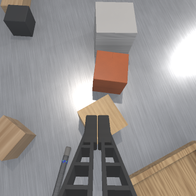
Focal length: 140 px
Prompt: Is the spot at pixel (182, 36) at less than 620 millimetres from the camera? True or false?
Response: true

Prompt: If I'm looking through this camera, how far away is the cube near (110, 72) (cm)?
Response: 17.4 centimetres

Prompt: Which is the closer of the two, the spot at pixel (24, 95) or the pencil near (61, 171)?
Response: the pencil near (61, 171)

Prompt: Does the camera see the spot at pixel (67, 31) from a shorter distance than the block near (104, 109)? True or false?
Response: false

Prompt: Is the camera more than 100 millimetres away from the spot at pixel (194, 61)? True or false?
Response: true

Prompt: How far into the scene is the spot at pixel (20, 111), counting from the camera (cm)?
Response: 19.2 centimetres

